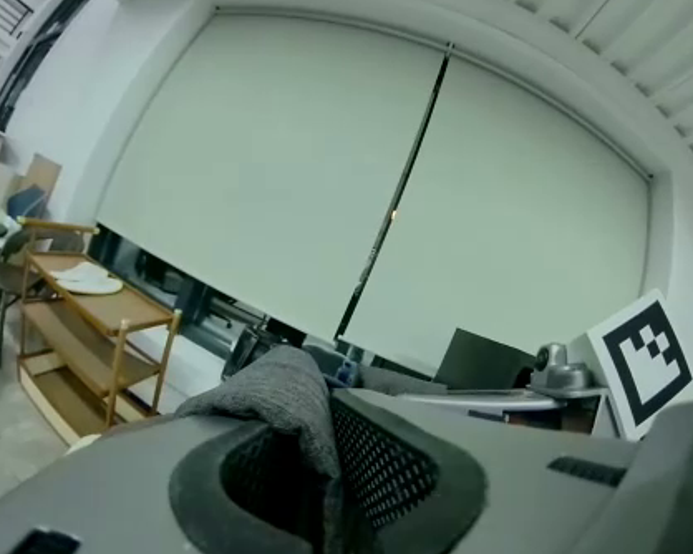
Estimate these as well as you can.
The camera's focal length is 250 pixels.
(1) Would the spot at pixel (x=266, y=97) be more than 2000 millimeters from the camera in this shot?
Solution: No.
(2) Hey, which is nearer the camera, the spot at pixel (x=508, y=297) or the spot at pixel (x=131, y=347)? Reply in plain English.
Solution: Looks like the spot at pixel (x=131, y=347).
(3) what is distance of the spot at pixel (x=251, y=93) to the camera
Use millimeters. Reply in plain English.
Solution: Estimated at 1123 millimeters.
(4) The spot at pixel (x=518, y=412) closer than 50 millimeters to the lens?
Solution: No.
